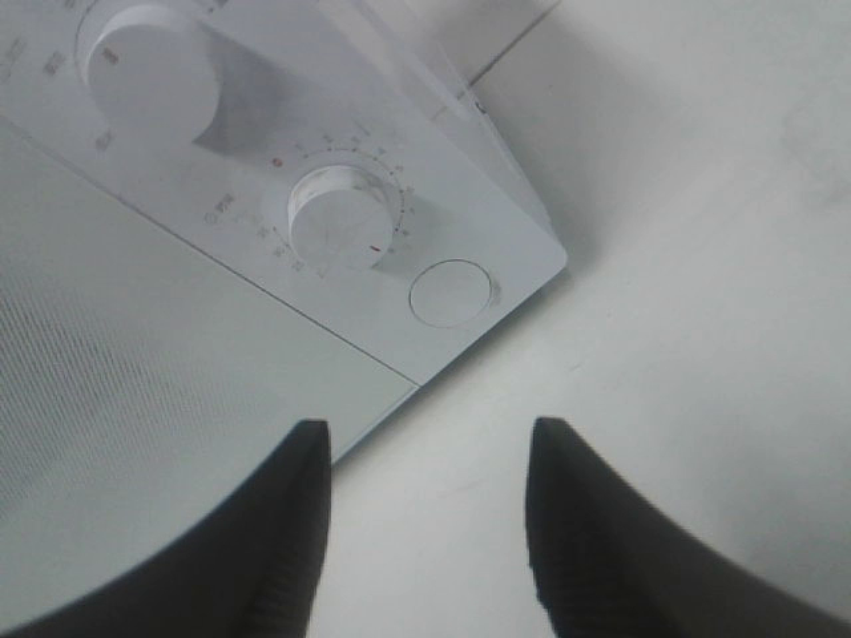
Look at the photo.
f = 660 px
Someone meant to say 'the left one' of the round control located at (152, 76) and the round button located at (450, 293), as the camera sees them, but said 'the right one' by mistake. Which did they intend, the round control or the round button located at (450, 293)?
The round control.

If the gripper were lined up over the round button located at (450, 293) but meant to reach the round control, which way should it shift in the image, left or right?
Left.

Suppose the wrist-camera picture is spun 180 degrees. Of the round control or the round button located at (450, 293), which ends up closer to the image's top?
The round button.

